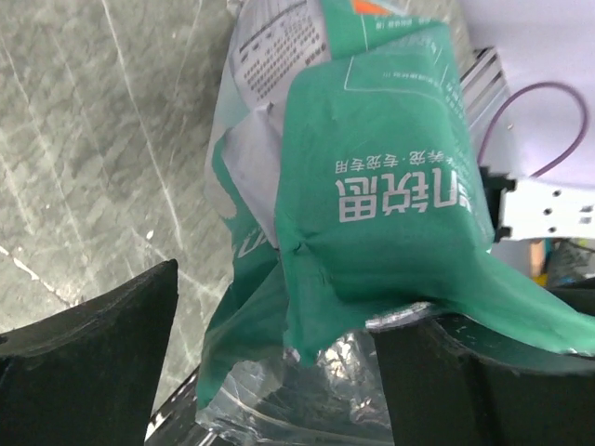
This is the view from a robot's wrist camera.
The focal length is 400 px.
Input: How far apart, point to point, are pixel (171, 361) and the bag @ (362, 203)?
Output: Just about 333mm.
Input: Depth estimate for the bag @ (362, 203), please.
Output: Depth: 112mm.
Input: Which one's further back, pixel (74, 136) or pixel (171, 361)?
Output: Pixel (171, 361), it's more distant.
